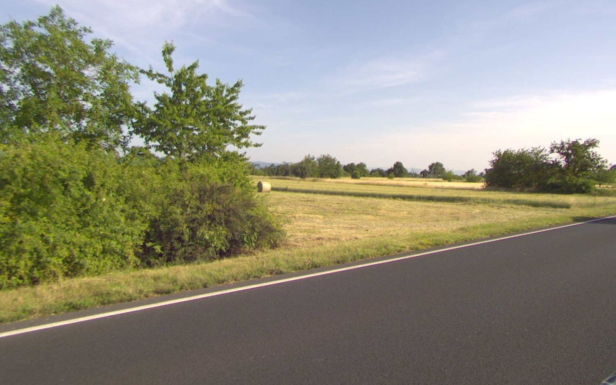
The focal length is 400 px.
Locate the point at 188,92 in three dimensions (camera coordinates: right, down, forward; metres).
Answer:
(-4.91, -3.94, 16.32)

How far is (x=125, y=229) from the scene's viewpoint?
24.3ft

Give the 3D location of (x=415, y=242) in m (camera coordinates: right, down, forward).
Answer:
(2.67, 1.20, 10.26)

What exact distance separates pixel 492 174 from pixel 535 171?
836 centimetres

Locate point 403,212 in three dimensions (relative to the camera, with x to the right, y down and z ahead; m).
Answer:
(6.54, 1.30, 28.24)

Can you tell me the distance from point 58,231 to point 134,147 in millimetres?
8589

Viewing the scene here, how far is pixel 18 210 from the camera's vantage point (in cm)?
660

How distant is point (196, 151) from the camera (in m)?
18.0

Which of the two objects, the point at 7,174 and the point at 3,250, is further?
the point at 7,174

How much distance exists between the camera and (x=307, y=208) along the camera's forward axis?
2822cm

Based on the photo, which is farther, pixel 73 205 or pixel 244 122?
pixel 244 122

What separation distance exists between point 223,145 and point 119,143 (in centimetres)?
472

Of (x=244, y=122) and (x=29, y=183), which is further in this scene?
(x=244, y=122)

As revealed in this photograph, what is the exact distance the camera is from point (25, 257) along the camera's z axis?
20.3 feet

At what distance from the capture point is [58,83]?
50.6 ft

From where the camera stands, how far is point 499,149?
74505 millimetres

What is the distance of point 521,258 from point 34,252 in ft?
29.7

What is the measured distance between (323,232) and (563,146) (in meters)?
64.4

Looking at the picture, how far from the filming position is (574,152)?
205 ft

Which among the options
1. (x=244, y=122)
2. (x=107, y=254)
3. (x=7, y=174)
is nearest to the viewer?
(x=7, y=174)

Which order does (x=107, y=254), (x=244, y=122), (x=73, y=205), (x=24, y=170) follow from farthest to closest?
1. (x=244, y=122)
2. (x=107, y=254)
3. (x=73, y=205)
4. (x=24, y=170)

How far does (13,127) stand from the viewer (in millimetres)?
13446

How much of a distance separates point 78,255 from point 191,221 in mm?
2616
